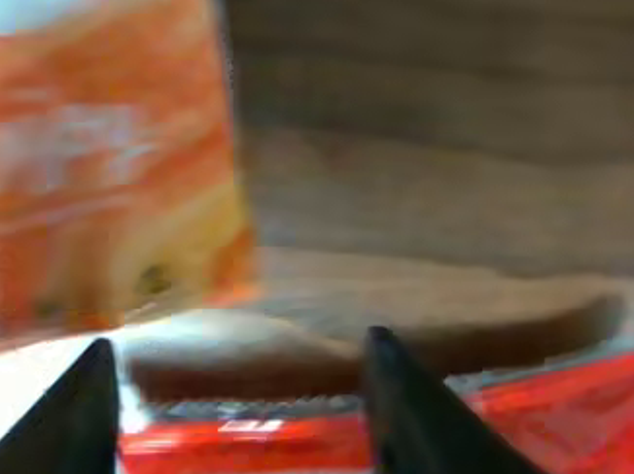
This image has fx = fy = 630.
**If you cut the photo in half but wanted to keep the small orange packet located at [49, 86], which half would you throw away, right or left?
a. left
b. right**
b

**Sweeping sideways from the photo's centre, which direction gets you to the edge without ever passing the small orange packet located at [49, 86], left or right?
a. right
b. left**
a

